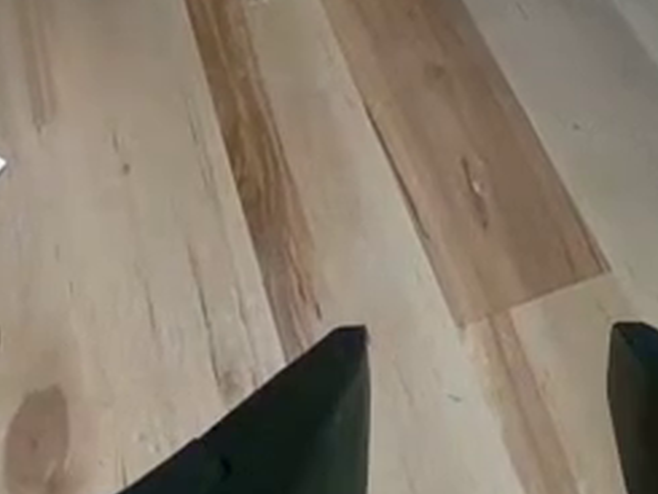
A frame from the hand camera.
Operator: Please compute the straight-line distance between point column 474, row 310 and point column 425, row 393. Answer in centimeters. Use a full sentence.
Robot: As the crow flies, point column 474, row 310 to point column 425, row 393 is 2.6 cm.
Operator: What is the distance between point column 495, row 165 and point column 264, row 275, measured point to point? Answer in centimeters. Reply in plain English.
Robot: Straight-line distance, point column 495, row 165 to point column 264, row 275: 7.3 cm.
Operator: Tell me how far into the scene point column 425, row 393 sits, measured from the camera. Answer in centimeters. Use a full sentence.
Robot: The estimated depth of point column 425, row 393 from the camera is 21.8 cm.
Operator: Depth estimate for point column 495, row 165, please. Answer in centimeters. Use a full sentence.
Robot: Point column 495, row 165 lies at roughly 24.9 cm from the camera.
